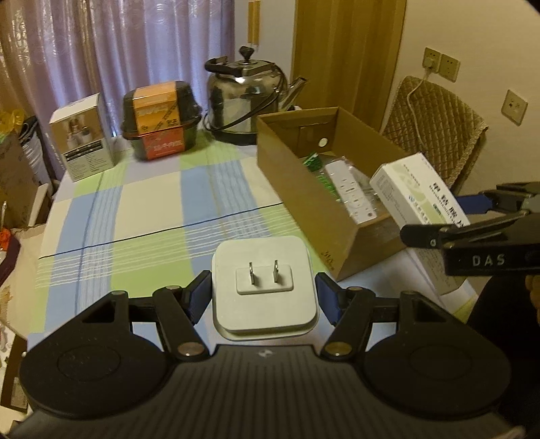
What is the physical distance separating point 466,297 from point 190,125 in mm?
701

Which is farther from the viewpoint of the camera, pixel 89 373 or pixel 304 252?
pixel 304 252

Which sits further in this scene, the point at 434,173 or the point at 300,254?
the point at 434,173

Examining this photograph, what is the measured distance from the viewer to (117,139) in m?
0.670

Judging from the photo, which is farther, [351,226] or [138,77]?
[138,77]

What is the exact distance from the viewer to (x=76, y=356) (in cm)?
4.5

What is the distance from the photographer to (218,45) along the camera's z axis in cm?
126.0

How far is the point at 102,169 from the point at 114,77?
1049 mm

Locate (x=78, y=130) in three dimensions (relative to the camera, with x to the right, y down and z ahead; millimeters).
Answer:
(-444, -203, 452)

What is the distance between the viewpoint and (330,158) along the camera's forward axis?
1.718 ft

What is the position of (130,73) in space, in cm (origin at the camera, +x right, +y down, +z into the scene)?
(-81.4, -85.7, 118.0)

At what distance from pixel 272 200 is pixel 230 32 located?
4.292 feet

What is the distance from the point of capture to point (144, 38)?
108.8cm

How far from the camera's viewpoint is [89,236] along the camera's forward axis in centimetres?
41.6

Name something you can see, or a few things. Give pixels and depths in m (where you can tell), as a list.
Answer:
- white power strip (351, 188): 0.415 m
- cardboard box (303, 199): 0.400 m
- green packet (312, 160)
- white plug adapter (265, 285): 0.128 m
- medicine box (408, 188): 0.182 m

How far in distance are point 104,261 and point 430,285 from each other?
582 millimetres

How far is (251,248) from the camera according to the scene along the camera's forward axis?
14.3cm

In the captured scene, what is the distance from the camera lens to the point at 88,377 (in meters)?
0.040
